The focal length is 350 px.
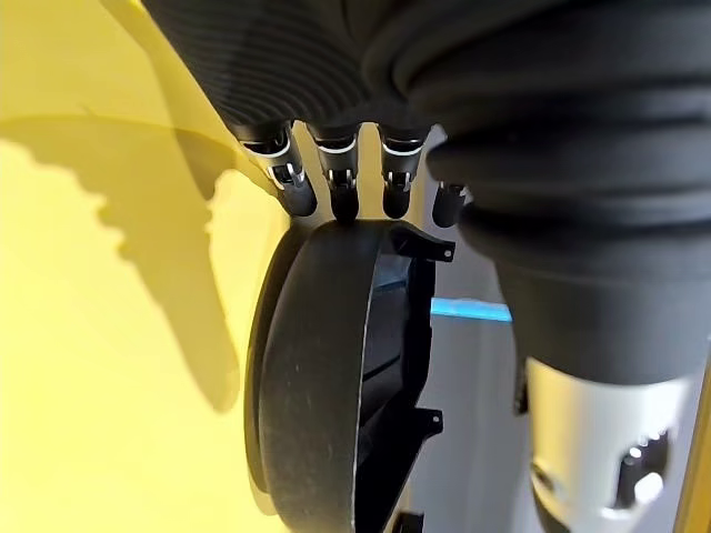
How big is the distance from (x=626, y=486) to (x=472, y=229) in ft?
0.175

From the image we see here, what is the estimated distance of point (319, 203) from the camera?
0.649 ft

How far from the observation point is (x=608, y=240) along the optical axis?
4.7cm

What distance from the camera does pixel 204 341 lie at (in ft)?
0.416

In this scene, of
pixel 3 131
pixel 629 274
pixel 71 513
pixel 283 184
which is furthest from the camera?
pixel 283 184

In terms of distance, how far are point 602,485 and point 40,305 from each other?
4.79 inches

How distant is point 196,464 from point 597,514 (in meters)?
0.127

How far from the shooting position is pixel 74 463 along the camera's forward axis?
90 mm

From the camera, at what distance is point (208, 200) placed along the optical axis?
12.0 cm

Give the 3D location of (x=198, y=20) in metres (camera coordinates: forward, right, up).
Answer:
(0.064, -0.030, 0.049)

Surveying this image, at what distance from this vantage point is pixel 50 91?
0.076m

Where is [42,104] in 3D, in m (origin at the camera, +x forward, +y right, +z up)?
(0.075, -0.070, 0.040)

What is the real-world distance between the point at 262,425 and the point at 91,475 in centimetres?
6.7

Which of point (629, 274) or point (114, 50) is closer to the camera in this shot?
point (629, 274)

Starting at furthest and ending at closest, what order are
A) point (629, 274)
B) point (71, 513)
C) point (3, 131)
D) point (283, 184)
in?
1. point (283, 184)
2. point (71, 513)
3. point (3, 131)
4. point (629, 274)

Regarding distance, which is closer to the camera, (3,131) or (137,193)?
(3,131)

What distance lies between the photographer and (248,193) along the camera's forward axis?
0.139 meters

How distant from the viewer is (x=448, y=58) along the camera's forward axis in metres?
0.050

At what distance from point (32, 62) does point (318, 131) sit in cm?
7.8

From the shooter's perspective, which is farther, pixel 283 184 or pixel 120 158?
pixel 283 184

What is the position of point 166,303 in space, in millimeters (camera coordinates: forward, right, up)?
(110, -62, -5)

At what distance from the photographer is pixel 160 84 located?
3.90 inches

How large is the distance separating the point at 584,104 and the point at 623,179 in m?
0.010
